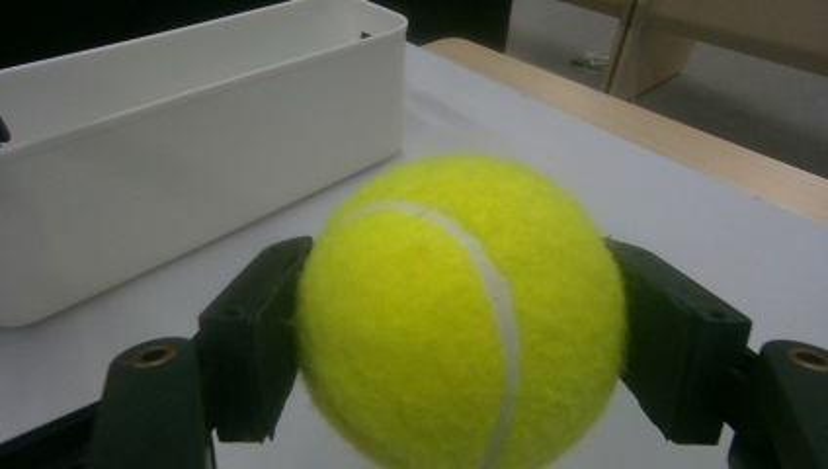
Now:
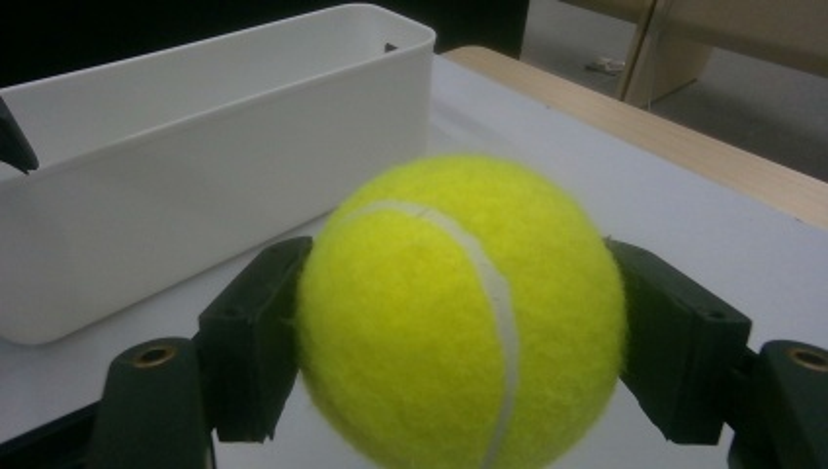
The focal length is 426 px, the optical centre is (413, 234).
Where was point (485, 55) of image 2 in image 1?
[467, 48]
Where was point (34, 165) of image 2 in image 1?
[6, 137]
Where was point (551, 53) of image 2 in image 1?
[537, 48]
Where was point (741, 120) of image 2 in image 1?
[722, 112]
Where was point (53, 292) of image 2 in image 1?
[35, 273]
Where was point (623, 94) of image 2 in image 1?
[608, 87]
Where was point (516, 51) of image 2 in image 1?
[500, 45]
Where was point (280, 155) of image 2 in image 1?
[258, 139]
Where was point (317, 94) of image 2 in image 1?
[293, 79]
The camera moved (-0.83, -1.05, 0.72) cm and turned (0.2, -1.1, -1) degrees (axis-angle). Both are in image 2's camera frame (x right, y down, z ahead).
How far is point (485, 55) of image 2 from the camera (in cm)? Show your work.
In image 1: (467, 48)
Lens distortion: small
Without the rotation = (467, 48) rotated by (-0.2, 1.1, 1) degrees = (478, 50)
Parallax in x = 478 − 485 = -7 px, too small to triangulate
Depth ≈ 52.9 cm
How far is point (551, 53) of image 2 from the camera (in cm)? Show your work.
In image 1: (537, 48)
Lens distortion: small
Without the rotation = (537, 48) rotated by (-0.2, 1.1, 1) degrees = (549, 51)
Parallax in x = 549 − 551 = -2 px, too small to triangulate
Depth ≈ 208.3 cm
